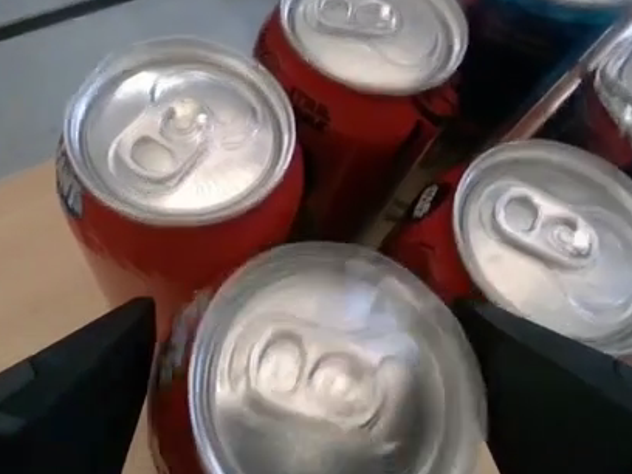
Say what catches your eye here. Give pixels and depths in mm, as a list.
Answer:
- silver lid [332,364]: 85 mm

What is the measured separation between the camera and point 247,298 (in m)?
0.088

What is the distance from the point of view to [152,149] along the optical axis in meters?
0.104

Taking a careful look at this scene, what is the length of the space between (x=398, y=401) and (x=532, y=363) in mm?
21

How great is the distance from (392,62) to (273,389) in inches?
3.62

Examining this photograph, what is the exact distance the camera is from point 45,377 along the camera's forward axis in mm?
64

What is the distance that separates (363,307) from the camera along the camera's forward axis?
91 mm

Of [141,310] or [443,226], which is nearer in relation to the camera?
[141,310]

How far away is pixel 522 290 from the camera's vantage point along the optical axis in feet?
0.379

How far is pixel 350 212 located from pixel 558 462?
0.102 metres

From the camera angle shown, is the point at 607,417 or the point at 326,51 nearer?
the point at 607,417

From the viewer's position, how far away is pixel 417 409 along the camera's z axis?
0.085 metres

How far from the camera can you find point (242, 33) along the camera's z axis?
1626mm

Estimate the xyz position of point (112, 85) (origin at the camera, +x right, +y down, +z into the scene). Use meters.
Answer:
(-0.046, -0.034, 0.107)

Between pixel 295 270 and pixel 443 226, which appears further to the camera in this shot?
pixel 443 226

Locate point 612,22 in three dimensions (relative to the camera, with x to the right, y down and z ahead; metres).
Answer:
(0.084, -0.061, 0.153)

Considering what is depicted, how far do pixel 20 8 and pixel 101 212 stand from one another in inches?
70.38

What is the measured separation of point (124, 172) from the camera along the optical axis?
3.95 inches
